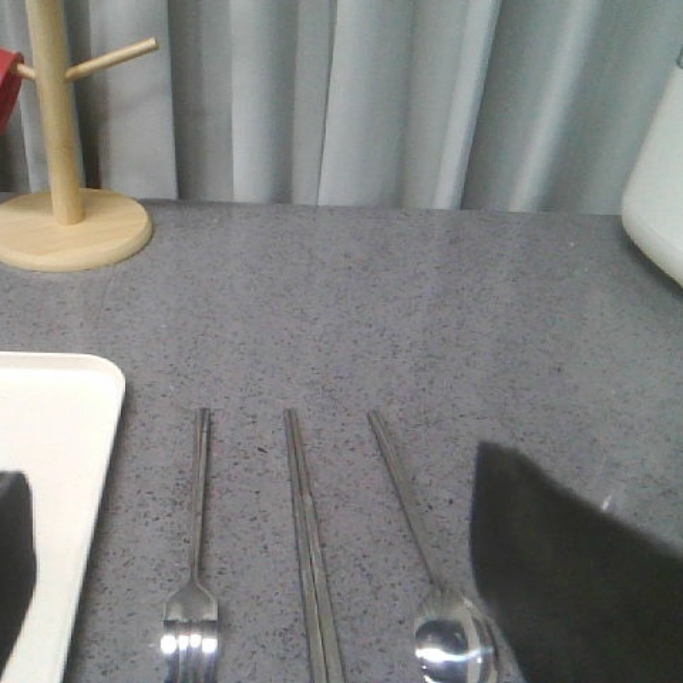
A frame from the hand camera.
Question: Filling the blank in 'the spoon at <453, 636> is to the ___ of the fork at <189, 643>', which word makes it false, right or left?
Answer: left

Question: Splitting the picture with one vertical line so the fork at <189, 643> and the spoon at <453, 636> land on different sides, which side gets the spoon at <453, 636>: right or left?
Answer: right

